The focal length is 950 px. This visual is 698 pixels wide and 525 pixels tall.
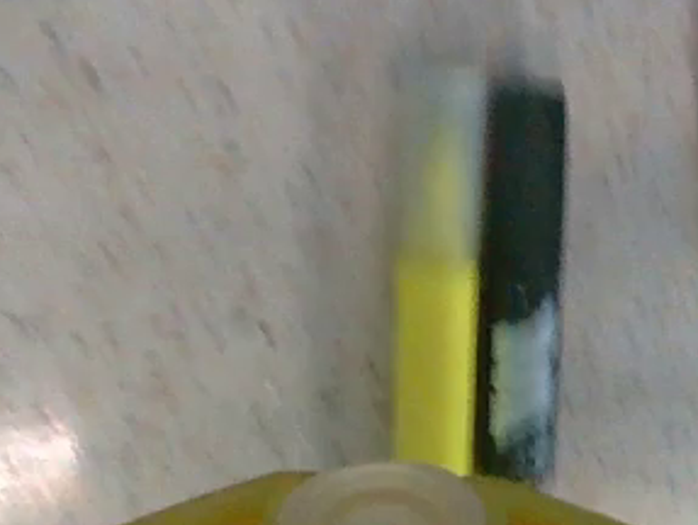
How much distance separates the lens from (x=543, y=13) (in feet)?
0.58

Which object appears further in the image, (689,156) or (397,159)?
(689,156)

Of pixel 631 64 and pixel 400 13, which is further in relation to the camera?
pixel 631 64

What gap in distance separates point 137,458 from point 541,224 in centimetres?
8.7

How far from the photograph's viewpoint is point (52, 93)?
0.496 feet

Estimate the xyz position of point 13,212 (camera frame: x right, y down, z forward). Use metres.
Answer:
(-0.055, -0.008, 0.156)

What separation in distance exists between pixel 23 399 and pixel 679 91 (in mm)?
142

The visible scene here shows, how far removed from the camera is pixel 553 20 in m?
0.18

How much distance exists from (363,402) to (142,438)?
0.04 meters

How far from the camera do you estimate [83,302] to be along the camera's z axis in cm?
16.5

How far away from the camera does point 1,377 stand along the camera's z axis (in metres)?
0.16

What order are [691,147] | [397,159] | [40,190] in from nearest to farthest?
[40,190] → [397,159] → [691,147]

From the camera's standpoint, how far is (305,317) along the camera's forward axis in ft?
0.60

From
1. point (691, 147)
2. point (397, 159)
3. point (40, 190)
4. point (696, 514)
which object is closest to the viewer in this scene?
point (40, 190)

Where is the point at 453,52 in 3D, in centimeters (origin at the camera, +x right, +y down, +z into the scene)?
(2.0, -3.9, 17.4)

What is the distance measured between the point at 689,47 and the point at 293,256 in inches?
3.69

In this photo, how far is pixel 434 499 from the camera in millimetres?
79

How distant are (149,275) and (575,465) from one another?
0.362 ft

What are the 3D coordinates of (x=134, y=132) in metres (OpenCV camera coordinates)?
(-0.036, -0.022, 0.158)

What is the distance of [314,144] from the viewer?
0.17 meters

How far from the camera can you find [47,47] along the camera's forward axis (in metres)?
0.15

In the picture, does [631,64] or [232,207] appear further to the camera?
[631,64]

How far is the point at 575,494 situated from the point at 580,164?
0.08 m
